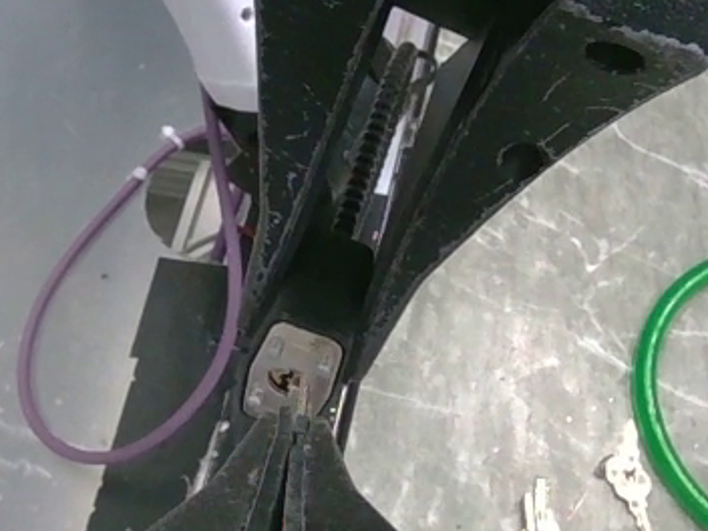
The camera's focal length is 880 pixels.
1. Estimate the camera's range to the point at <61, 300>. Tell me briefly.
522 millimetres from the camera.
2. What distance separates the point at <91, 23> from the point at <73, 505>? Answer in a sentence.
I get 334 millimetres.
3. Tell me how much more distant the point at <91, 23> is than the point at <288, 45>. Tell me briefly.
About 477 millimetres further away.
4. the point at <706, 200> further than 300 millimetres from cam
yes
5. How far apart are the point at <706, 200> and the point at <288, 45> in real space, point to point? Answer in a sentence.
My estimate is 461 millimetres.
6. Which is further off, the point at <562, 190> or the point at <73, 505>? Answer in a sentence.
The point at <562, 190> is further away.
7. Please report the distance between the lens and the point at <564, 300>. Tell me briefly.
514 millimetres, roughly.
